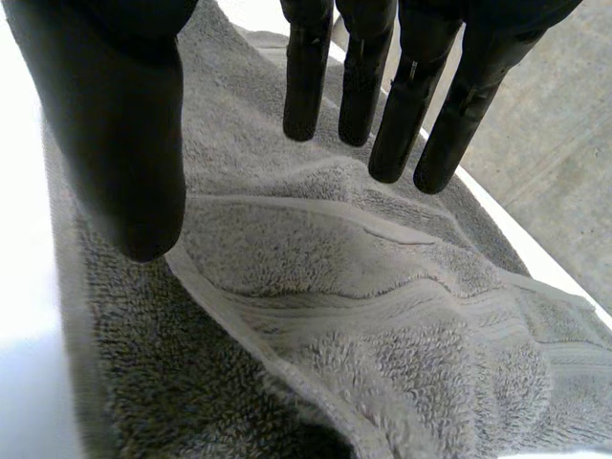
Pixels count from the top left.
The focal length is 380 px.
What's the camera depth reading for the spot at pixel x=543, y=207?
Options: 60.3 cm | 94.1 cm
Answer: 60.3 cm
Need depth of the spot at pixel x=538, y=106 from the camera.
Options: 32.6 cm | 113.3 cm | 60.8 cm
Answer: 60.8 cm
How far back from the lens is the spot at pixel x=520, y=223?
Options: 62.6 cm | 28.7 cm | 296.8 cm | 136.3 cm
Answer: 62.6 cm
